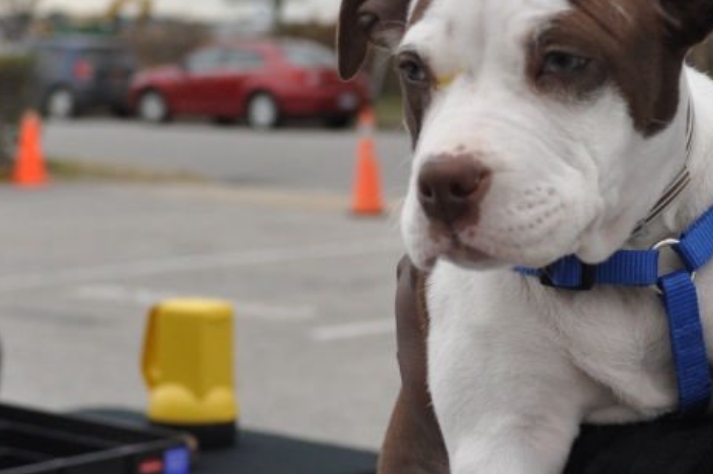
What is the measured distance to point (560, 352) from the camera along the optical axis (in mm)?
1943

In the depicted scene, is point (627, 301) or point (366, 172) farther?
point (366, 172)

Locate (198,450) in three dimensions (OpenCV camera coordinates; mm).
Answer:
(-378, 514, 3541)

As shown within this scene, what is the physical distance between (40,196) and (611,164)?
1510cm

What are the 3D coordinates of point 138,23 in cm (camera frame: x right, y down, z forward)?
(-674, -662, 4596)

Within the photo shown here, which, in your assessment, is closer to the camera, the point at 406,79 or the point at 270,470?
the point at 406,79

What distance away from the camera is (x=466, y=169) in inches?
69.8

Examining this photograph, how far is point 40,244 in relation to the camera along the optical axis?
1303 cm

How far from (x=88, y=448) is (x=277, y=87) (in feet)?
74.7

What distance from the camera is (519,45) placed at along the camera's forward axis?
190 cm

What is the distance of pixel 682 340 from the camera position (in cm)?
186

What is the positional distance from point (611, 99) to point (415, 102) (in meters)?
0.30

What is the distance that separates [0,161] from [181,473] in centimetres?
1660

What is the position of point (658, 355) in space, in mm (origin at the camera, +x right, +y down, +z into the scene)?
(407, 161, 1925)

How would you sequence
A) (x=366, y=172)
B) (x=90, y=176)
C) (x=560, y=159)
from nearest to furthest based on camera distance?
(x=560, y=159) < (x=366, y=172) < (x=90, y=176)

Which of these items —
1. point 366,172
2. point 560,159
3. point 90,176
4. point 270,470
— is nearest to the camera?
point 560,159

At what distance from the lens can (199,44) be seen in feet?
136

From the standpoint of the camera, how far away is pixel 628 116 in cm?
189

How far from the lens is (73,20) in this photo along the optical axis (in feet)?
177

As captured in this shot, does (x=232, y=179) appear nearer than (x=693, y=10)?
No

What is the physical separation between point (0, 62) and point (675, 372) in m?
17.6

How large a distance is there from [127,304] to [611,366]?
8.56 metres

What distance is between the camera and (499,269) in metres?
1.98
